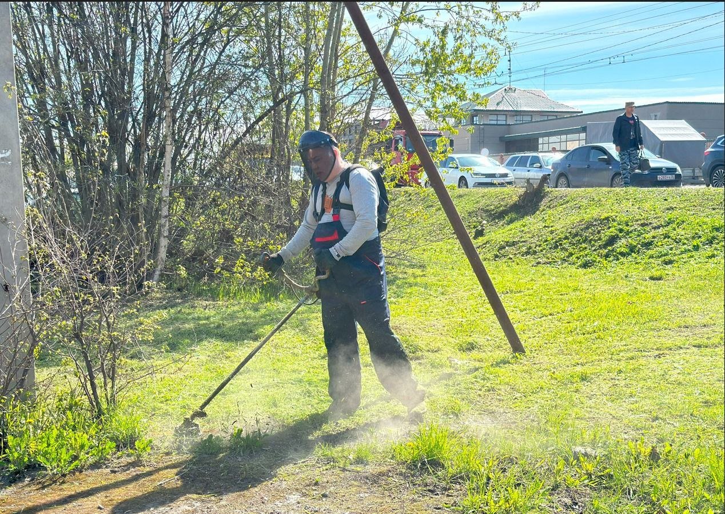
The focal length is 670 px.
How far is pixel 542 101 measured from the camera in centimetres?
5569

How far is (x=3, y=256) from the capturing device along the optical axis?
4.05 m

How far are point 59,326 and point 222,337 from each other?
3289 mm

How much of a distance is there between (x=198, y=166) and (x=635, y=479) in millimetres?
7797

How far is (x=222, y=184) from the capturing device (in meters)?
9.67

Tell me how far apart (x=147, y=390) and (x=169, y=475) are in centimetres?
172

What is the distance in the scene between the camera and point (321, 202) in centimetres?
466

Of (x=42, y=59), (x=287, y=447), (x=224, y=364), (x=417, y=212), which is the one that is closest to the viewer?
(x=287, y=447)

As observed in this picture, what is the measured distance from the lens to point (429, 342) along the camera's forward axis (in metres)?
6.65

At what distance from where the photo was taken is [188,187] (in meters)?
9.57

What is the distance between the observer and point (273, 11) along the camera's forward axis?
30.7 ft

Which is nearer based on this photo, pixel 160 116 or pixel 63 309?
pixel 63 309

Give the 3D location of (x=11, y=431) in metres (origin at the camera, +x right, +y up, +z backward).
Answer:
(-2.10, -1.04, -3.98)

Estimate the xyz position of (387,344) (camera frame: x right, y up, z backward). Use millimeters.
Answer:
(171, -589, -4480)

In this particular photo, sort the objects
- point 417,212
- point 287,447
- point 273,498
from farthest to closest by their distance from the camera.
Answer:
point 417,212, point 287,447, point 273,498

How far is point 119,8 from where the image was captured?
8.79 metres

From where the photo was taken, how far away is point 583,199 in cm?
1358

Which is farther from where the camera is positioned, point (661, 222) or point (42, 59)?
point (661, 222)

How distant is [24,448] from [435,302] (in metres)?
5.66

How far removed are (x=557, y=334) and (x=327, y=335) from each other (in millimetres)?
2978

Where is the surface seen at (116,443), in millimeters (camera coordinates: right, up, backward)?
(-1543, -1174, -4180)

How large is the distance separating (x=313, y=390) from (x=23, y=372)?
2176 millimetres

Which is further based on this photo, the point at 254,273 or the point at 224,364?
the point at 254,273
